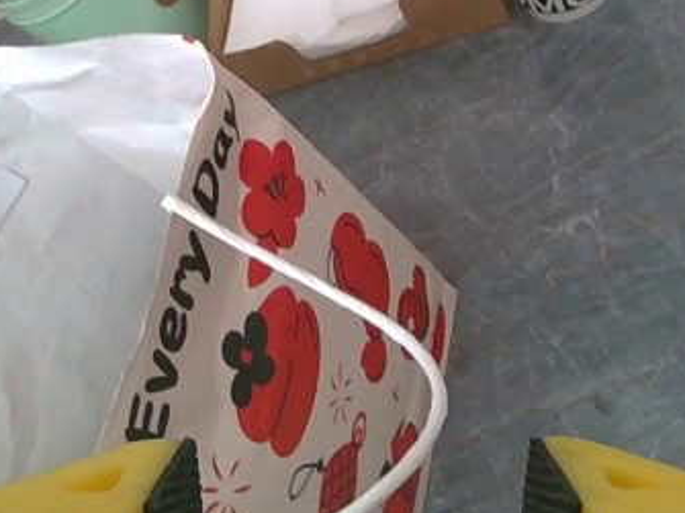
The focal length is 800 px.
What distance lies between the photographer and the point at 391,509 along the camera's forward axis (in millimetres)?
386

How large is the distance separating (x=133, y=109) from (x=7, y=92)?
0.050 m

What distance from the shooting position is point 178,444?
0.089 m

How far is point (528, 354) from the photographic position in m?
0.435

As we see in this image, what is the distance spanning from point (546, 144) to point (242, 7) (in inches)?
10.10

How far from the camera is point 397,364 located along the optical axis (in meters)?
0.376

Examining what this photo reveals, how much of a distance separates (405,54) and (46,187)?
0.956 ft

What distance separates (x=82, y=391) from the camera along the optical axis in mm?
382

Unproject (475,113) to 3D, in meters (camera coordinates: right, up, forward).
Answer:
(0.086, 0.092, 0.508)

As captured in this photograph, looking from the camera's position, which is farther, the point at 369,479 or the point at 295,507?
the point at 369,479

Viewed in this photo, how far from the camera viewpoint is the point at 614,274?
1.408 ft

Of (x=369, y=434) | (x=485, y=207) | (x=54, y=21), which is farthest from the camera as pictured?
(x=54, y=21)

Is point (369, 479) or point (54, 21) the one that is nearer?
point (369, 479)

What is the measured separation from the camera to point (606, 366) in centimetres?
41.4

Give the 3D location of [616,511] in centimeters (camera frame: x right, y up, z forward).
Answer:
(2.5, -2.3, 7.4)

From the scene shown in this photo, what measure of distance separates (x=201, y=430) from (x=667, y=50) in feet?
1.198

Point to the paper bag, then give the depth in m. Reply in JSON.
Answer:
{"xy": [309, 344], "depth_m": 0.299}

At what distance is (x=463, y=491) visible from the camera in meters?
0.425
